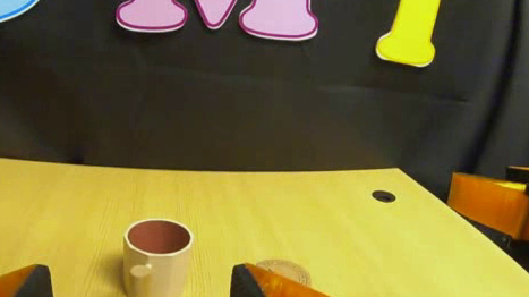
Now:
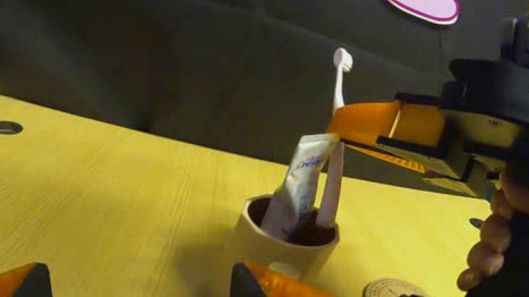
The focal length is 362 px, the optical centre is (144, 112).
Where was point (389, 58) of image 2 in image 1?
[257, 77]
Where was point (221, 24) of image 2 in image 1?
[111, 76]
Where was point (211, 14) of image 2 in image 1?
[102, 70]
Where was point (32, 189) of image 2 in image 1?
out of view
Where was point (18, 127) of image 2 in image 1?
out of view
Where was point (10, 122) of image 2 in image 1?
out of view
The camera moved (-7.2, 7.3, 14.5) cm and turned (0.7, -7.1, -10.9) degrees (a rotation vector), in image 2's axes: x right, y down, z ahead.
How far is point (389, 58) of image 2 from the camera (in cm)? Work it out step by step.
Same point in image 1: (257, 77)
Lens distortion: too large to triangulate
Estimated depth ≈ 43.1 cm
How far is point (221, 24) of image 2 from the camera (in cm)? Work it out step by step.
Same point in image 1: (111, 76)
Lens distortion: too large to triangulate
Estimated depth ≈ 47.9 cm
